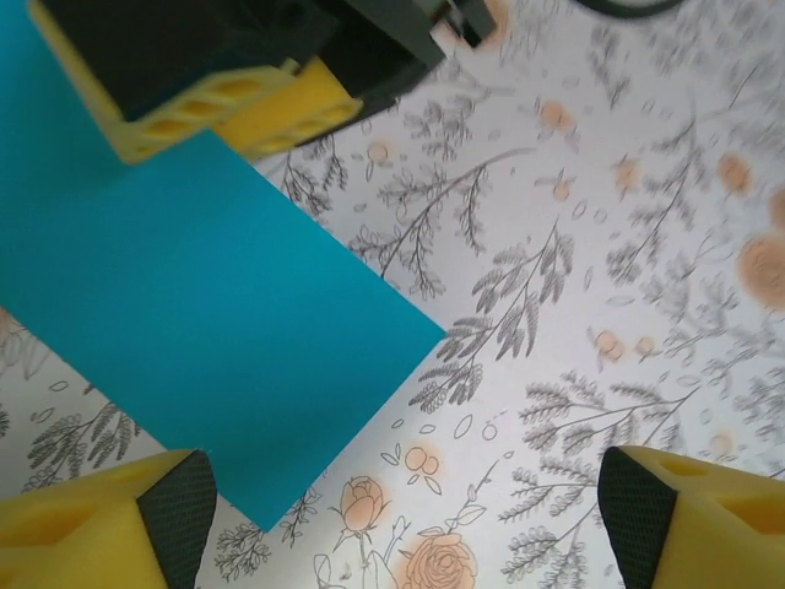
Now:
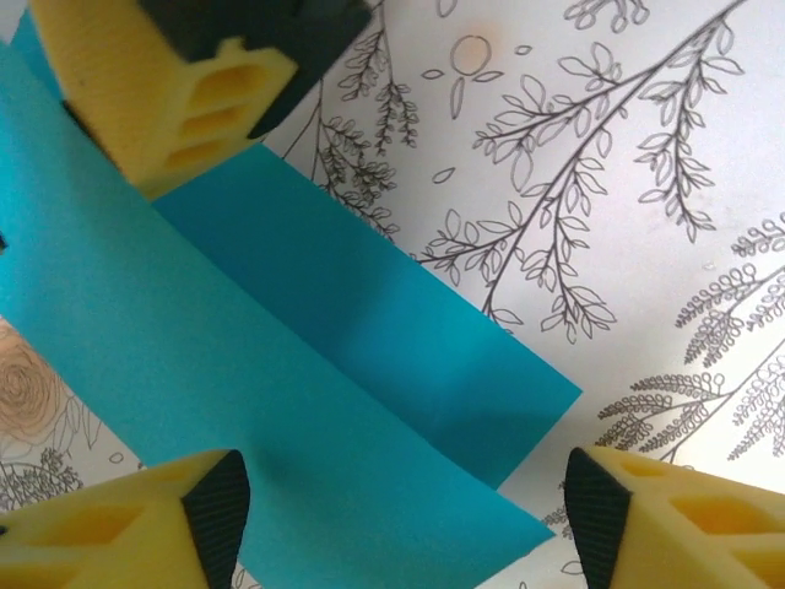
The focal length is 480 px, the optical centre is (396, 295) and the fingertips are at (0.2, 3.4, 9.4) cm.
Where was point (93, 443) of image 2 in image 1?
[33, 374]
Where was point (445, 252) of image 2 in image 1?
[359, 247]
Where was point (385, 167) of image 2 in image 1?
[327, 198]
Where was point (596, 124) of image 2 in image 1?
[436, 197]
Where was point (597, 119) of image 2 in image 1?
[436, 195]
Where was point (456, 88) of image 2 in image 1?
[369, 166]
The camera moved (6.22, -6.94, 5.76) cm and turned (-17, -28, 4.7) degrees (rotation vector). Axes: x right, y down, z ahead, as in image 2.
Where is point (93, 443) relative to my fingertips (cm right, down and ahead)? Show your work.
In image 1: (33, 374)
Lens distortion: small
Corrected for the turn = (33, 374) rotated by (17, 28, -4.7) degrees = (322, 242)
Disparity in x = 322 - 93 = 229 px
Pixels from centre = 322 - 396 = -74 px
Depth = (focal length * move right - pixels from centre * move ahead) / disparity = (480 * 6.22 - (-74) * 5.76) / 229 = (2985.6 - (-426.24)) / 229 = 3411.84 / 229 = 14.9 cm
Right of the camera = (x - centre x) * depth / focal length = (93 - 396) * 14.9 / 480 = -9.4 cm
Down from the camera = (y - centre y) * depth / focal length = (443 - 295) * 14.9 / 480 = 4.6 cm
From the fingertips = (right, down, depth) - fingertips = (-9.4, 4.6, 14.9) - (0.2, 3.4, 9.4) = (-9.6, 1.2, 5.5) cm
Between the fingers? no
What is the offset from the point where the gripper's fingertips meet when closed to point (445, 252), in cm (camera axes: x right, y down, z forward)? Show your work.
In image 1: (359, 247)
Lens distortion: small
Corrected for the turn = (359, 247) rotated by (17, 28, -4.7) degrees = (603, 72)
Disparity in y = 72 - 252 = -180 px
Pixels from centre = 72 - 295 = -223 px
Depth = (focal length * move down - pixels from centre * move ahead) / disparity = (480 * (-6.94) - (-223) * 5.76) / (-180) = (-3331.2 - (-1284.48)) / (-180) = -2046.72 / (-180) = 11.4 cm
Right of the camera = (x - centre x) * depth / focal length = (445 - 396) * 11.4 / 480 = 1.2 cm
Down from the camera = (y - centre y) * depth / focal length = (252 - 295) * 11.4 / 480 = -1.0 cm
From the fingertips = (right, down, depth) - fingertips = (1.2, -1.0, 11.4) - (0.2, 3.4, 9.4) = (1.0, -4.4, 2.0) cm
Between the fingers? no
